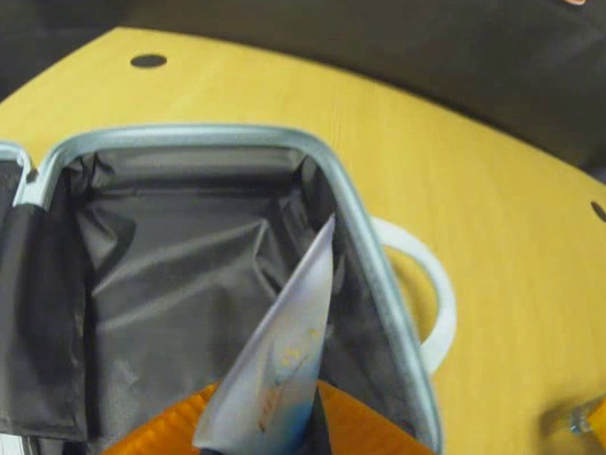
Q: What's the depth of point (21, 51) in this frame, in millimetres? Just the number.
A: 501
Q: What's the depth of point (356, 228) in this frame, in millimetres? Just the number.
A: 248
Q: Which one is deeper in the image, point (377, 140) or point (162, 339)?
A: point (377, 140)
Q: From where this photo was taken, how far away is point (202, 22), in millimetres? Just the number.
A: 517
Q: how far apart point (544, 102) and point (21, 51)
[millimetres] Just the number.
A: 1031
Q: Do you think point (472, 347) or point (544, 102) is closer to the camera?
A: point (472, 347)
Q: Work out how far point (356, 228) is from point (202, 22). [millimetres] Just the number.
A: 521
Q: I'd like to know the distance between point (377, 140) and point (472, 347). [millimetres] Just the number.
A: 310
